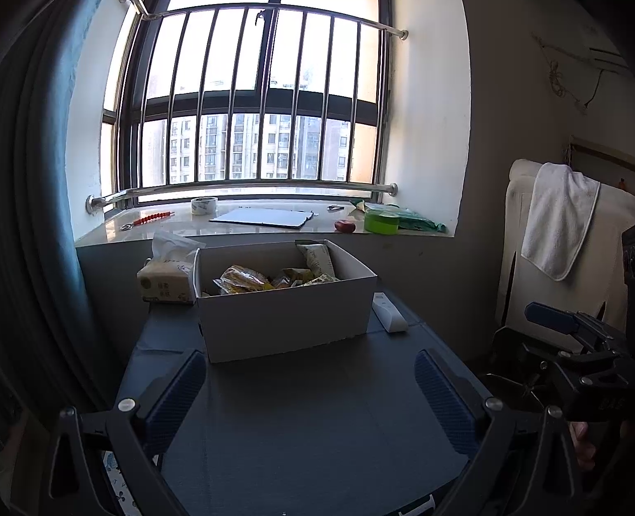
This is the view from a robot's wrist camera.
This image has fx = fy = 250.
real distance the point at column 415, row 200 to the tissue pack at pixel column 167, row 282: 93.9cm
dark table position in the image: column 309, row 424
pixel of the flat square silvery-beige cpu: not in this picture
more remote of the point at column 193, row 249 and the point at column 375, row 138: the point at column 375, row 138
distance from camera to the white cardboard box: 36.4cm
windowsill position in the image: column 185, row 228
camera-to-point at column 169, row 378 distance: 7.8cm
